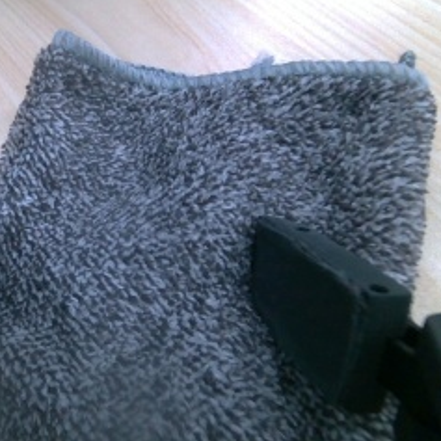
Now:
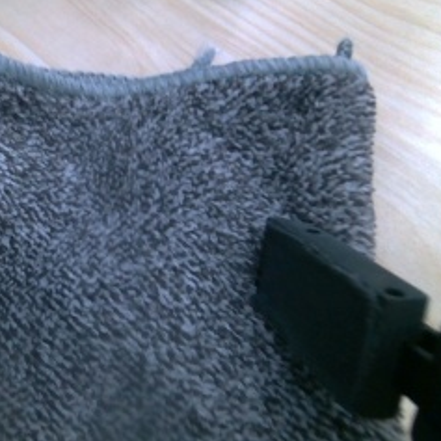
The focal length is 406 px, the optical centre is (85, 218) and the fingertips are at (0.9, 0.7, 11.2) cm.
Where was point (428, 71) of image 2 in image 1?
out of view
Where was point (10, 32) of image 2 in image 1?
[88, 26]
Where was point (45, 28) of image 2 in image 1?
[121, 25]
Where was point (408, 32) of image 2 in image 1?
out of view
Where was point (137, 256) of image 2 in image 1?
[174, 227]
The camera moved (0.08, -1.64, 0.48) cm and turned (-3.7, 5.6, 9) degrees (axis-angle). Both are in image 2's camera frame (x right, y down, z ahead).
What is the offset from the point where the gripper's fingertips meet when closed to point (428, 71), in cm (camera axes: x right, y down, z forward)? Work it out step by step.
Match in image 1: out of view, so can't triangulate
Estimated depth ≈ 14.3 cm
Right of the camera = (x − centre x) × depth ÷ focal length = (428 − 85) × 14.3 ÷ 406 = 12.1 cm
Down from the camera = (y − centre y) × depth ÷ focal length = (71 − 218) × 14.3 ÷ 406 = -5.2 cm
From the fingertips = (right, down, depth) − fingertips = (12.1, -5.2, 14.3) − (0.9, 0.7, 11.2) = (11.2, -5.9, 3.1) cm
Between the fingers? no
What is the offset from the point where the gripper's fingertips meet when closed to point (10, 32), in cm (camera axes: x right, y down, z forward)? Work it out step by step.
Match in image 1: (88, 26)
Lens distortion: small
Without the rotation = (88, 26) rotated by (3.7, -5.6, -9) degrees = (14, -4)
Shift in y = -4 − 32 = -36 px
Pixels from centre = -4 − 218 = -222 px
Depth = (focal length × move down − pixels from centre × move ahead) ÷ shift = (406 × (-1.64) − (-222) × 0.48) ÷ (-36) = (-665.84 − (-106.56)) ÷ (-36) = -559.28 ÷ (-36) = 15.5 cm
Right of the camera = (x − centre x) × depth ÷ focal length = (10 − 85) × 15.5 ÷ 406 = -2.9 cm
Down from the camera = (y − centre y) × depth ÷ focal length = (32 − 218) × 15.5 ÷ 406 = -7.1 cm
From the fingertips = (right, down, depth) − fingertips = (-2.9, -7.1, 15.5) − (0.9, 0.7, 11.2) = (-3.8, -7.8, 4.3) cm
Between the fingers? no
